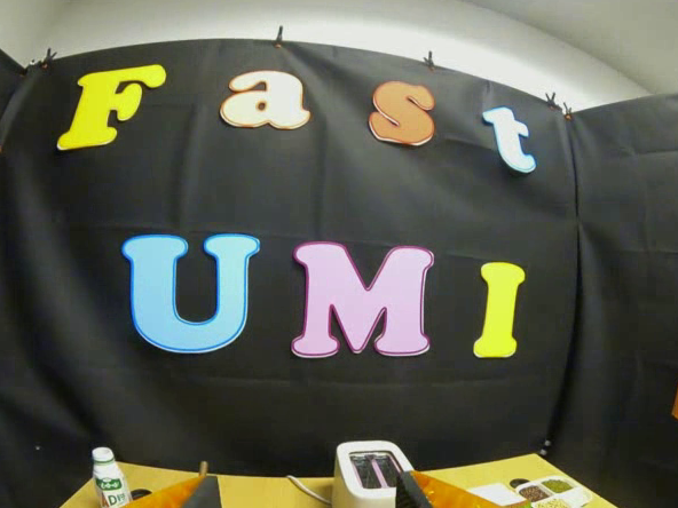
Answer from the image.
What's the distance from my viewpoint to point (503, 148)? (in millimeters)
Looks like 1088 millimeters.
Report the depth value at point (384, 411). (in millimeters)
Point (384, 411) sits about 895 millimeters away.
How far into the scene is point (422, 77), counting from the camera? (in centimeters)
It's about 108.5 centimeters away.
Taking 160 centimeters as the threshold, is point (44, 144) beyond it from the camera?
No
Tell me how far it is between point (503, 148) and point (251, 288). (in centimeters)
I'd say 92.5 centimeters.
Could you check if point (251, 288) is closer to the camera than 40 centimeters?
No
